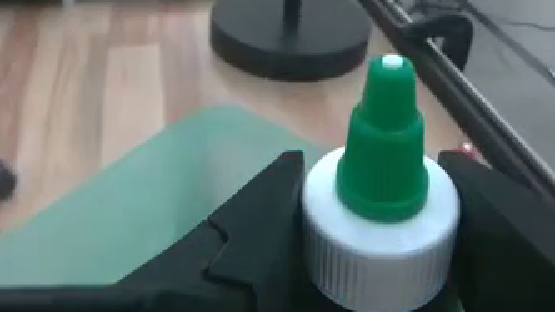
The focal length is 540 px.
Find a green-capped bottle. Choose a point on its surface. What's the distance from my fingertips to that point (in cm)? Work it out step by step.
Where the fingertips would meet: pixel (372, 170), depth ≈ 10.9 cm
Green-capped bottle: pixel (380, 211), depth ≈ 8.4 cm
Ahead = object depth - fingertip depth = 8.4 - 10.9 = -2.5 cm
Right of the fingertips ≈ -0.1 cm
Down from the fingertips ≈ 0.2 cm
Total distance = √(ahead² + right² + down²) = √((-2.5)² + (-0.1)² + 0.2²) = 2.5 cm
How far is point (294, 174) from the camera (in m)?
0.094
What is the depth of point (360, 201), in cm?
8.5
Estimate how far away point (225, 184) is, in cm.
33.8
